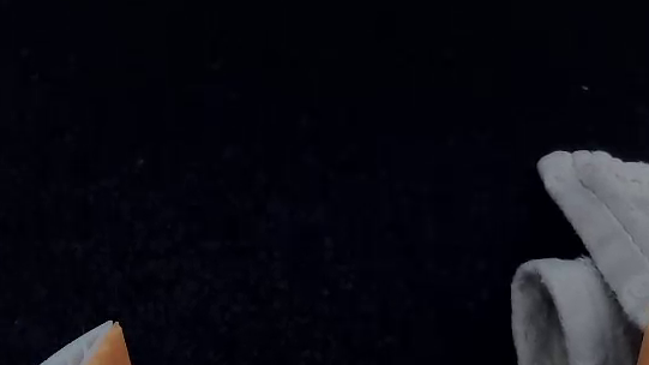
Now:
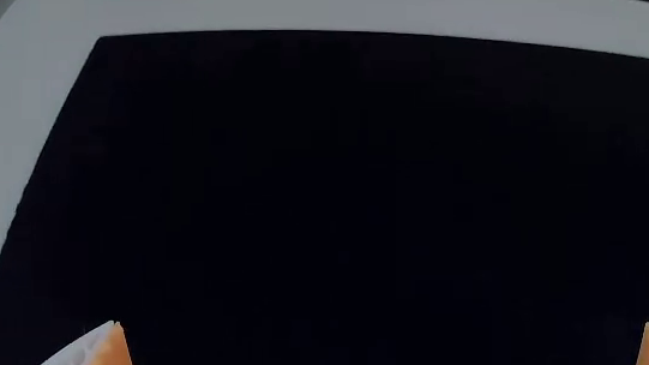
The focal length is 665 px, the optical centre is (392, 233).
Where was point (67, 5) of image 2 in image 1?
out of view
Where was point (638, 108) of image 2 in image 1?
out of view
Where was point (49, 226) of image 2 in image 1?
out of view
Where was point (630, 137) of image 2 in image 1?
out of view
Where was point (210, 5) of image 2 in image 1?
out of view
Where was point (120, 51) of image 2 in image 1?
out of view
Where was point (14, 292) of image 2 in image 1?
out of view
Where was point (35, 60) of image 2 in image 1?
out of view
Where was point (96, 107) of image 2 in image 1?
out of view
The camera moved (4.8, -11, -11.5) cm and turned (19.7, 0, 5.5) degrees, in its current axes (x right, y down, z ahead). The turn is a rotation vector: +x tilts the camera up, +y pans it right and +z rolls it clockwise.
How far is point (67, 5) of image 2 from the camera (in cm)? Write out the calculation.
In image 1: out of view, so can't triangulate
Depth ≈ 79.7 cm
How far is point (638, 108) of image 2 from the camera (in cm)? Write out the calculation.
In image 1: out of view, so can't triangulate
Depth ≈ 72.8 cm
